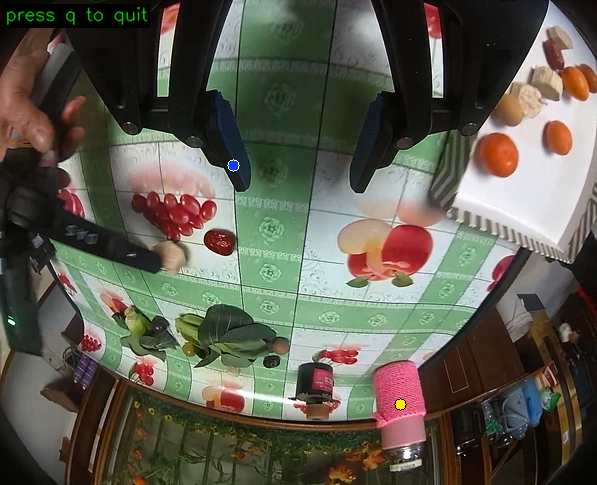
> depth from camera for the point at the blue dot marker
9.3cm
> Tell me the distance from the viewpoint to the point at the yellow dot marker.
24.9cm
